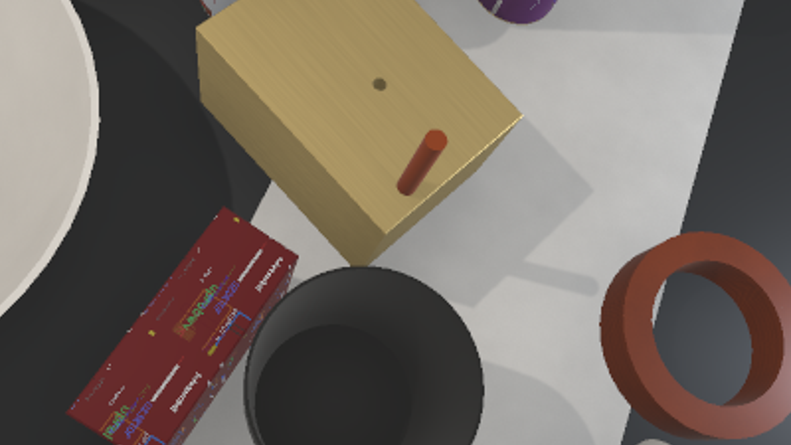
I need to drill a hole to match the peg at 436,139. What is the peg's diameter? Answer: approx. 9 mm
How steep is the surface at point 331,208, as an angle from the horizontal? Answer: approx. 90°
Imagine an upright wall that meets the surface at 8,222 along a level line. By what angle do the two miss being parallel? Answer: approx. 42°
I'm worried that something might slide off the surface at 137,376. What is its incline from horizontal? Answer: approx. 0°
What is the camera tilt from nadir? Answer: approx. 23°
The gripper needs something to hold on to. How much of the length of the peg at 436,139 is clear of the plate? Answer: approx. 46 mm
